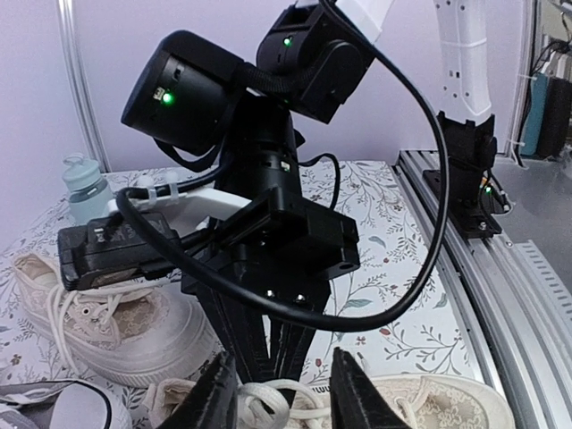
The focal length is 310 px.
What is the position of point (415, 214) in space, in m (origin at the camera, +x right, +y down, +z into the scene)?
(0.198, 0.006, 0.429)

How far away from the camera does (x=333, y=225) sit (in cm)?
15.2

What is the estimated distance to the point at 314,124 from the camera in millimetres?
622

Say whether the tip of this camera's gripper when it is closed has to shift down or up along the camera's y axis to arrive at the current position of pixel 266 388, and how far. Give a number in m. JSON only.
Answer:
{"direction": "down", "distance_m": 0.034}

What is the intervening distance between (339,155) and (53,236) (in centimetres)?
59.5

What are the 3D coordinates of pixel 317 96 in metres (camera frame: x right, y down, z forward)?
(0.022, -0.073, 0.185)

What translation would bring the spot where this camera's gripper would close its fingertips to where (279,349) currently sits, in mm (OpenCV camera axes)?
(-3, 25, 62)

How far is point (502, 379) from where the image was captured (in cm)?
20.6

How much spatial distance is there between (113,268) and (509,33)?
0.78 meters

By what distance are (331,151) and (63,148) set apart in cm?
61.6

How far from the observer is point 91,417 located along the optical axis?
15.4 cm

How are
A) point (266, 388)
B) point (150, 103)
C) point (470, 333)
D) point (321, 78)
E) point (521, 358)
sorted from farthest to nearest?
point (470, 333), point (521, 358), point (321, 78), point (150, 103), point (266, 388)

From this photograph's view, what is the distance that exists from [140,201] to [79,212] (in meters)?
0.41

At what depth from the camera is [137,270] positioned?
0.378 feet

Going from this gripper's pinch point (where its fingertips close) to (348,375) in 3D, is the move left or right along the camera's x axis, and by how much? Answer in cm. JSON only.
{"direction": "right", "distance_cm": 1.7}

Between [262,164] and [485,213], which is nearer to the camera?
[262,164]

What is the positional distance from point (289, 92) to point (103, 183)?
15.88 inches

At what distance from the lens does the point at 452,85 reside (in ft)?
1.08

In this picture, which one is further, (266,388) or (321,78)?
(321,78)

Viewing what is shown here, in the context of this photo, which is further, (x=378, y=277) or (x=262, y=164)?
(x=378, y=277)

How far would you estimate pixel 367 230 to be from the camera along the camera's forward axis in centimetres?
40.0

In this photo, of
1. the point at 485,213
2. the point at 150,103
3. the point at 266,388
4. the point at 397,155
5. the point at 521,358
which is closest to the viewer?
the point at 266,388

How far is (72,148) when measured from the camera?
1.962 feet

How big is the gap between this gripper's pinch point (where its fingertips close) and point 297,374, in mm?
66

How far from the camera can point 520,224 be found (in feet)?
1.21

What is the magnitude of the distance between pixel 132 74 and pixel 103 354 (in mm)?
597

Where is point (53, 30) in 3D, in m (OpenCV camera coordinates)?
(-0.524, -0.408, 0.471)
